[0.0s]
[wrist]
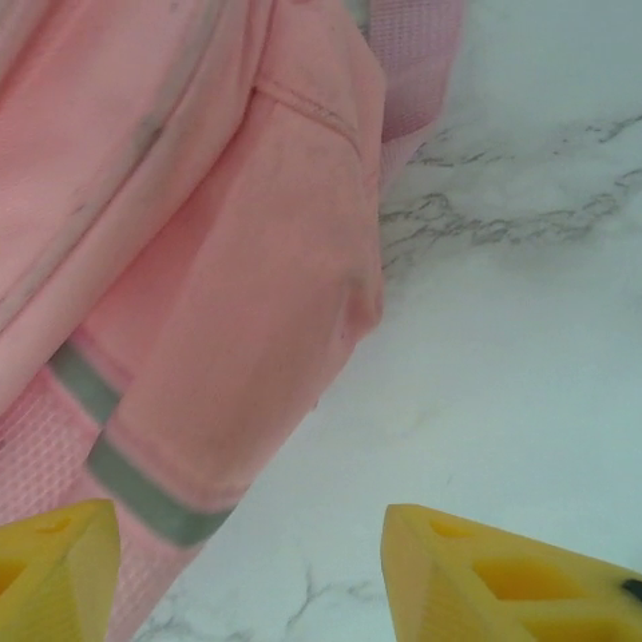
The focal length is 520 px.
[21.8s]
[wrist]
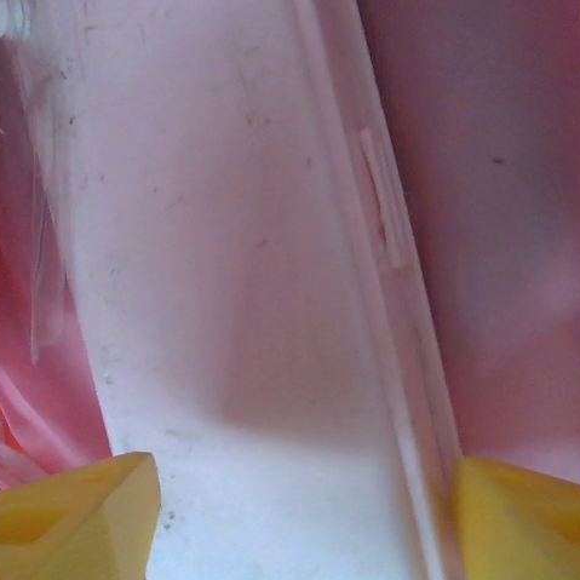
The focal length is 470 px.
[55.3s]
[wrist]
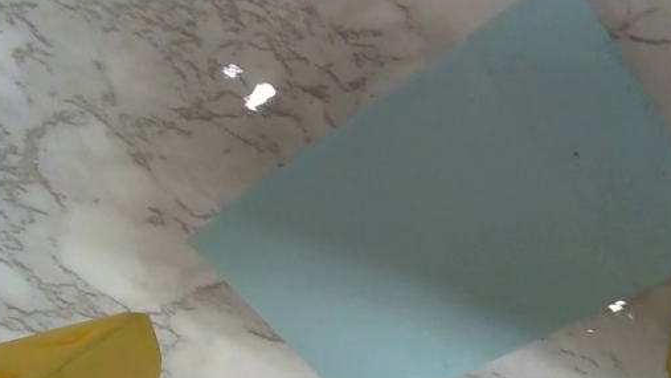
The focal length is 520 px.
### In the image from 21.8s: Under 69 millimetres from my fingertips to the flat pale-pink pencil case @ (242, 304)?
yes

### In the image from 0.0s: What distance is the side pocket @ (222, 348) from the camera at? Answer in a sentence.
The range from the camera to the side pocket @ (222, 348) is 115 millimetres.

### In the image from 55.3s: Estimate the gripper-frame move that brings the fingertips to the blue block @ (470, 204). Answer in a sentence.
Reaching the blue block @ (470, 204) means the fingers travel 9 millimetres to the right, 25 millimetres up and 4 millimetres forward.

